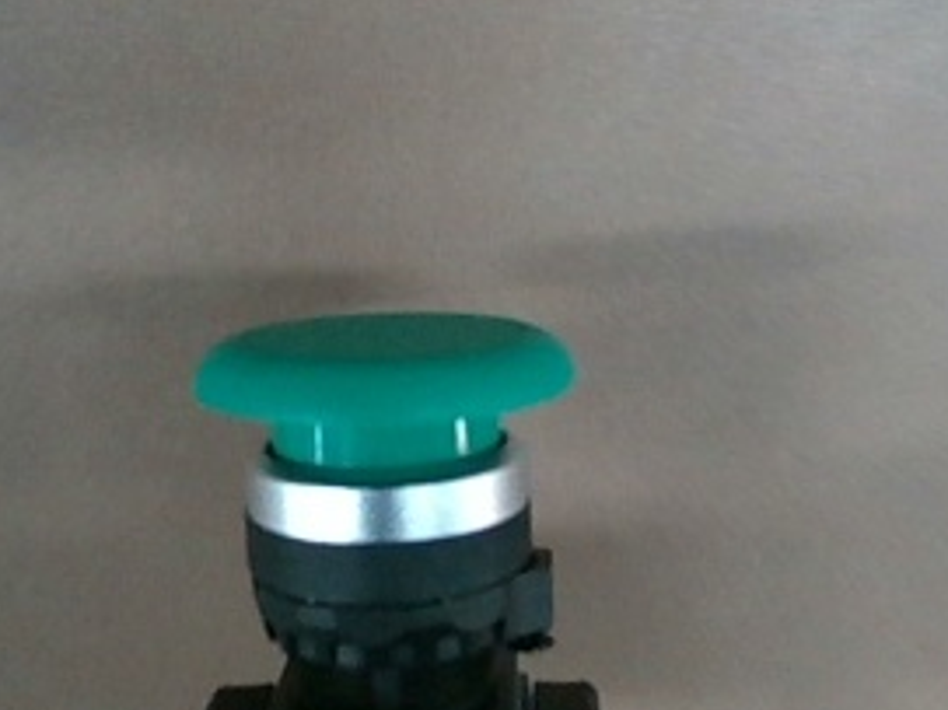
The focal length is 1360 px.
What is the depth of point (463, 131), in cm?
18.1
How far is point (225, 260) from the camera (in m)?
0.18
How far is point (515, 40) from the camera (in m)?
0.18
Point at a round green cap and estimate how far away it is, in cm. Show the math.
Location: (379, 396)
Edges: (197, 396), (554, 396)
Apparent span = 554 − 197 = 357 px
Physical span ≈ 3.4 cm
Distance from the camera = focal length × physical span ÷ apparent span = 1360 × 3.4 ÷ 357 = 13.0 cm
